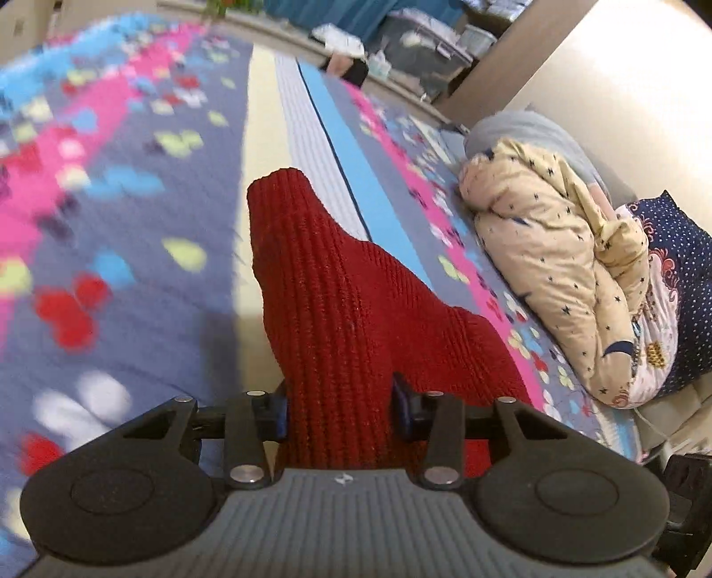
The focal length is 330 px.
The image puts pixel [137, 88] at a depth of 0.421 meters.
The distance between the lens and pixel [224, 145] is 0.444 meters.
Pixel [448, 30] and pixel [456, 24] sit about 0.516 meters from each other.
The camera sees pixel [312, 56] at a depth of 1.486 meters.
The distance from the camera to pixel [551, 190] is 0.681 meters.
